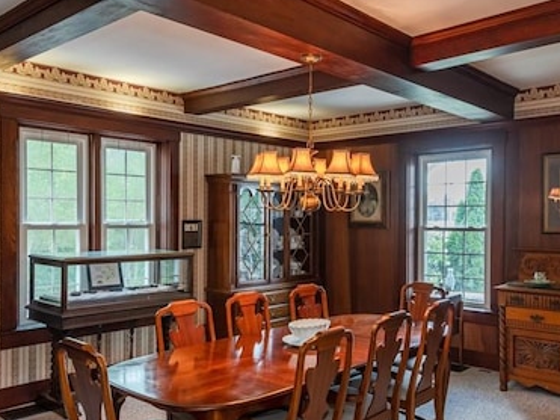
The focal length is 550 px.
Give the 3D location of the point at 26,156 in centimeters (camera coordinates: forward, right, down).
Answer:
(451, -202, -42)

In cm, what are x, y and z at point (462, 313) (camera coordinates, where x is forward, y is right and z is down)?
(542, 182, 103)

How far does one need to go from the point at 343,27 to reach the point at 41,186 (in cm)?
282

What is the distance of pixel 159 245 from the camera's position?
531 cm

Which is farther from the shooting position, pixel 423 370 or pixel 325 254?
pixel 325 254

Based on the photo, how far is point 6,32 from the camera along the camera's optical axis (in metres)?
3.48

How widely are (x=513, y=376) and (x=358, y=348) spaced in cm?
211

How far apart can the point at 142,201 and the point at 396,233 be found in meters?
2.69

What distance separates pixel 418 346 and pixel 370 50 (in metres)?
1.80

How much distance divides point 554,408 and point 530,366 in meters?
0.43

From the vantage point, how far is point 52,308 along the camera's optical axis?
163 inches

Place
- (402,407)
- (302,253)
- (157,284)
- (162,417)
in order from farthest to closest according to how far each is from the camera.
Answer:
(302,253) > (157,284) > (162,417) > (402,407)

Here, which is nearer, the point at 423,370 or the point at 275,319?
the point at 423,370

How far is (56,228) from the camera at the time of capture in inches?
184

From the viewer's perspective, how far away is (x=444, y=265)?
5773mm

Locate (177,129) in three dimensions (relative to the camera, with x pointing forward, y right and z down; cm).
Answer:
(541, -98, -77)

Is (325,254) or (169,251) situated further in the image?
(325,254)

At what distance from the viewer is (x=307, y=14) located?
301cm

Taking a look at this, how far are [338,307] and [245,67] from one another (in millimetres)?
3177

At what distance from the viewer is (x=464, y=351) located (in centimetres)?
551

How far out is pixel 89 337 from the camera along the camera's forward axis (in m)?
4.77

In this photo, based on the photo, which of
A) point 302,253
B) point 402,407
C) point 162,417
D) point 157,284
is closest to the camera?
point 402,407

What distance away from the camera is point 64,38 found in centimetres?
330
